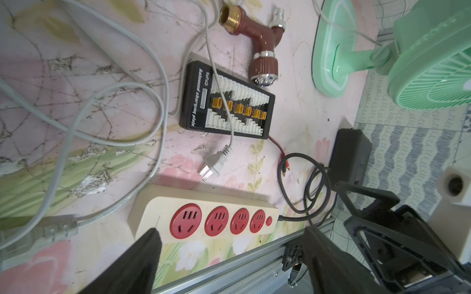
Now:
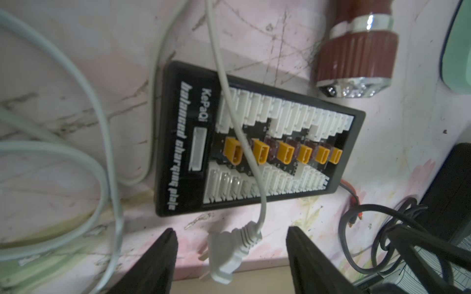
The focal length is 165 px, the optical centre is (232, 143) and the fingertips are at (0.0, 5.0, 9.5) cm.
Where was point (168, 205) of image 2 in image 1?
[191, 123]
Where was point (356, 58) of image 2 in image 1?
[263, 66]
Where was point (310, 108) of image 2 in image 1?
[248, 88]
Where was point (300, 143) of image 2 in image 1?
[246, 105]
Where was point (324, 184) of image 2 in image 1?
[261, 133]
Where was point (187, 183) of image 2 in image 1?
[199, 114]
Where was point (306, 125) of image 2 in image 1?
[247, 96]
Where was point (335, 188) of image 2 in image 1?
[267, 136]
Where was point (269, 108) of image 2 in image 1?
[231, 85]
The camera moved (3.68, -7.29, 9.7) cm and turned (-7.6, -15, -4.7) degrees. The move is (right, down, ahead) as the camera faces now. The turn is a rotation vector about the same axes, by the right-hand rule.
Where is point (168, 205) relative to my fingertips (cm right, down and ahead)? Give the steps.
In image 1: (191, 123)
Lens distortion: small
Without the rotation = (191, 123) rotated by (7.6, 15, 4.7) degrees = (237, 100)
Disparity in y = 100 − 205 = -105 px
Pixels from centre = 100 − 143 = -43 px
Depth = (focal length × move down − pixels from centre × move ahead) / disparity = (165 × (-7.29) − (-43) × 9.7) / (-105) = (-1202.85 − (-417.1)) / (-105) = -785.75 / (-105) = 7.5 cm
Right of the camera ≈ -2.9 cm
Down from the camera ≈ 2.6 cm
Offset = (right, down, depth) − fingertips = (-2.9, 2.6, 7.5) − (0.0, 5.0, 9.5) = (-2.9, -2.4, -2.0) cm
Between the fingers? no
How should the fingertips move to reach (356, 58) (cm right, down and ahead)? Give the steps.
In image 1: (263, 66)
Lens distortion: small
Without the rotation = (263, 66) rotated by (7.6, 15, 4.7) degrees = (325, 33)
Disparity in x = 325 − 356 = -31 px
Pixels from centre = 325 − 232 = 93 px
Depth = (focal length × move right − pixels from centre × move ahead) / disparity = (165 × 3.68 − 93 × 9.7) / (-31) = (607.2 − 902.1) / (-31) = -294.9 / (-31) = 9.5 cm
Right of the camera ≈ 7.2 cm
Down from the camera ≈ -4.6 cm
Offset = (right, down, depth) − fingertips = (7.2, -4.6, 9.5) − (0.0, 5.0, 9.5) = (7.2, -9.6, 0.0) cm
Between the fingers? no
